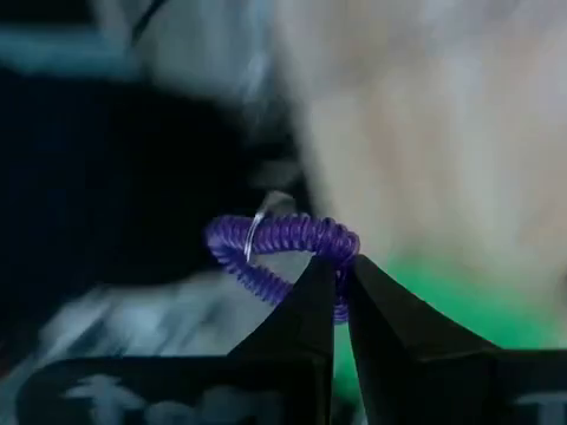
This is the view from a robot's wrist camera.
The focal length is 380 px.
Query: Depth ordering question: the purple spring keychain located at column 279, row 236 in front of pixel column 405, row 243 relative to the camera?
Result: yep
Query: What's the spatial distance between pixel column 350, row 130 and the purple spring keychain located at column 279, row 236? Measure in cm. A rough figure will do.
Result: 25
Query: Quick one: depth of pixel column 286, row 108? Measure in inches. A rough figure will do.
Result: 15
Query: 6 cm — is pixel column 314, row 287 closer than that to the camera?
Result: nope
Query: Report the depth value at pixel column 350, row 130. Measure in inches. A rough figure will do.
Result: 13
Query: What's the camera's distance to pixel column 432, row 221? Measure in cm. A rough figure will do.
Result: 30
